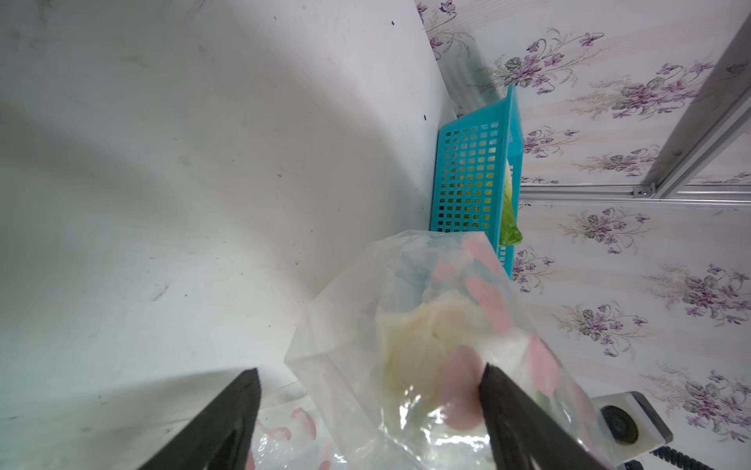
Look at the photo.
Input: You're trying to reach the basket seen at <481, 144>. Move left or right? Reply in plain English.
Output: Measured against the claw, the basket seen at <481, 144> lies right.
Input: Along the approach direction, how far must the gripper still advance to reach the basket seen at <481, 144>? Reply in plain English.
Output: The forward offset of the basket seen at <481, 144> from the gripper's fingertips along the tool axis is 31.4 cm.
